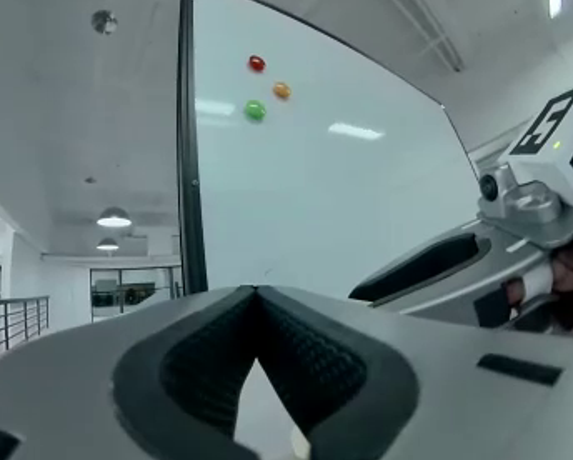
greater camera distance (the spot at pixel (124, 32), the spot at pixel (189, 240)) = the spot at pixel (124, 32)
measured distance the spot at pixel (129, 74) to the spot at pixel (114, 274) = 4.45m
foreground pick, the spot at pixel (397, 185) vs the spot at pixel (129, 74) = the spot at pixel (397, 185)
